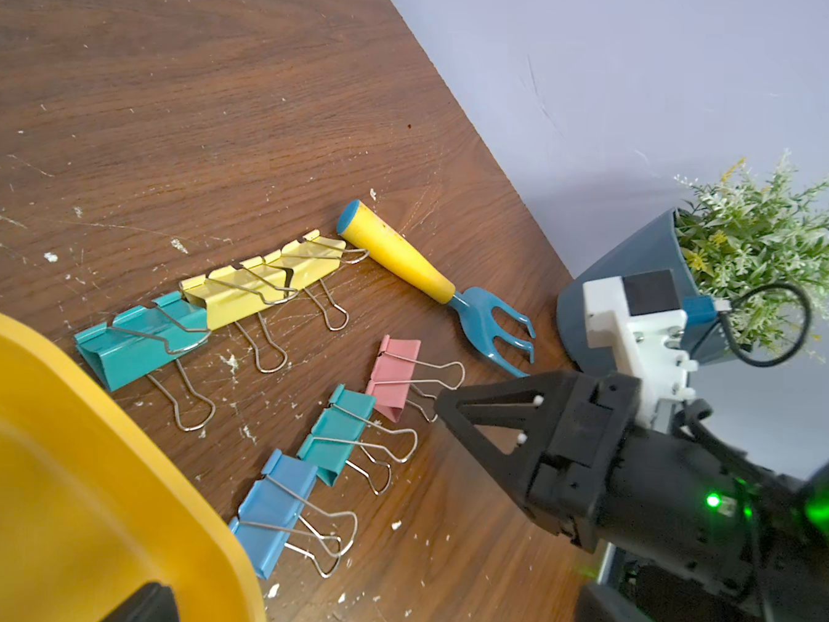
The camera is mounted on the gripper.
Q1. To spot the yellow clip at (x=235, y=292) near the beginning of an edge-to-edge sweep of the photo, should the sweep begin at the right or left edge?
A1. left

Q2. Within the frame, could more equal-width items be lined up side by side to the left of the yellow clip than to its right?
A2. no

